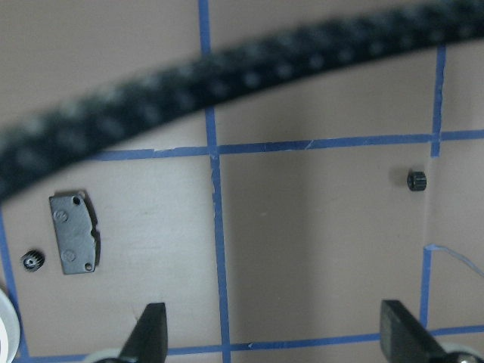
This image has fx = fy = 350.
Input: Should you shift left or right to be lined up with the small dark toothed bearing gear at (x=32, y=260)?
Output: left
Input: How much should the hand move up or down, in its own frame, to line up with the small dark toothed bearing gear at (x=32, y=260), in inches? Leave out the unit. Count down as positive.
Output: 2.1
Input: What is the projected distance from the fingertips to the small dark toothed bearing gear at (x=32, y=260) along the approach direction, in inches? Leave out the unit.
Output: 8.7
